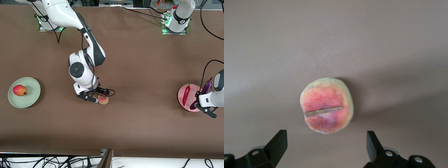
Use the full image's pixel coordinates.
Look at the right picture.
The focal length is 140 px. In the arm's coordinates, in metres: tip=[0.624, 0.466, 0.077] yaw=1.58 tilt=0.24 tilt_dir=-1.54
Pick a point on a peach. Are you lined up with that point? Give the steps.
Peach: pixel (327, 104)
Going straight down, the gripper lands at: (331, 127)
Error right in the picture: about -0.006 m
Error up in the picture: about 0.031 m
Picture right, in the arm's axes = (cos(yaw), sin(yaw)) = (cos(1.58), sin(1.58)) = (-0.009, 1.000)
Picture up, in the arm's axes = (-sin(yaw), cos(yaw)) = (-1.000, -0.009)
Move = error right * picture right + error up * picture up = -0.006 * (-0.009, 1.000) + 0.031 * (-1.000, -0.009) = (-0.031, -0.006) m
Target = tip + move = (0.624, 0.466) + (-0.031, -0.006) = (0.593, 0.460) m
Length of the move = sqrt((-0.031)^2 + (-0.006)^2) = 0.032 m
Lined up (within 0.02 m)? 0.032 >= 0.02, so no
